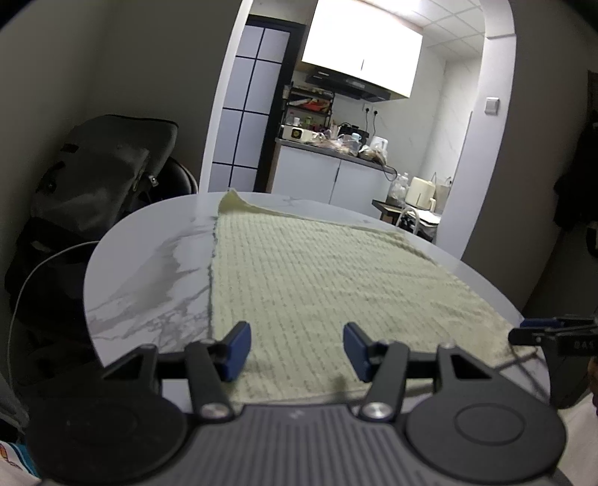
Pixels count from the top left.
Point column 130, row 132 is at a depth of 60.1 centimetres.
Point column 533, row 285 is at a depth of 134.1 centimetres.
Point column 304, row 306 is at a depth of 22.4 centimetres.
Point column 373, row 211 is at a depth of 226.8 centimetres.
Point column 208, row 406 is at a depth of 6.0 centimetres.
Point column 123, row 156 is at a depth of 56.6 centimetres.
